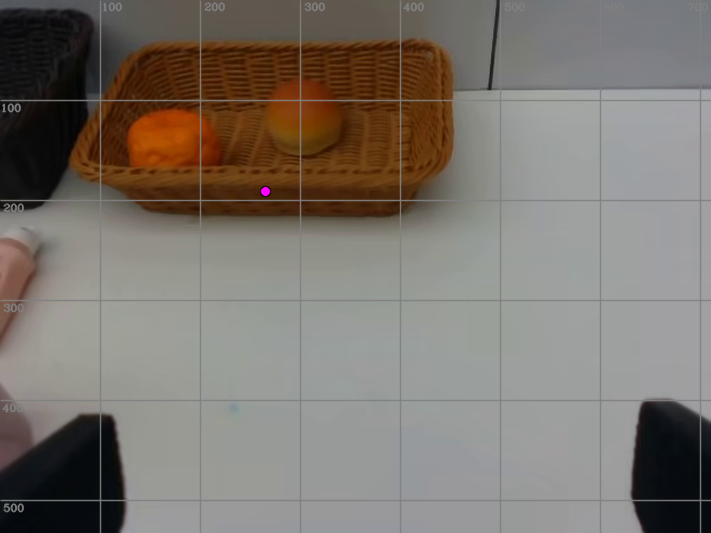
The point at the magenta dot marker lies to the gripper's left.
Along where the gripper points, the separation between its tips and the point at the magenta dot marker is 39.6 cm.
